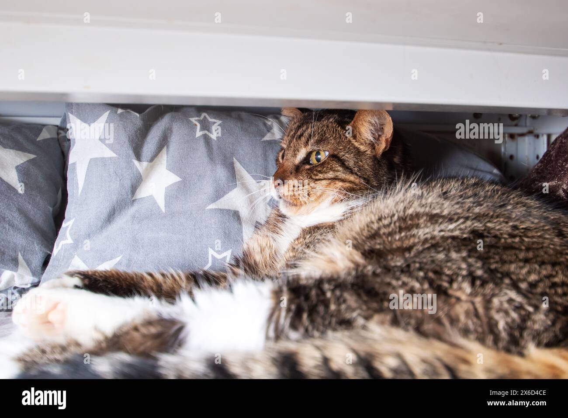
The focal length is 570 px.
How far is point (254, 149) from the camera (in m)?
0.651
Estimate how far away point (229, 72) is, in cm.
44.1
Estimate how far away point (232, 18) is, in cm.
42.4
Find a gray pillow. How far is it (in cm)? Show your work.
Position in the image: (179, 185)
Edge pixels: (70, 202), (479, 158)
Size in pixels = √((479 - 70)² + (202 - 158)²) = 411 px
True size ≈ 43.0 cm
Distance = focal length · true size / size in pixels = 570 · 43.0 / 411 = 59.6 cm
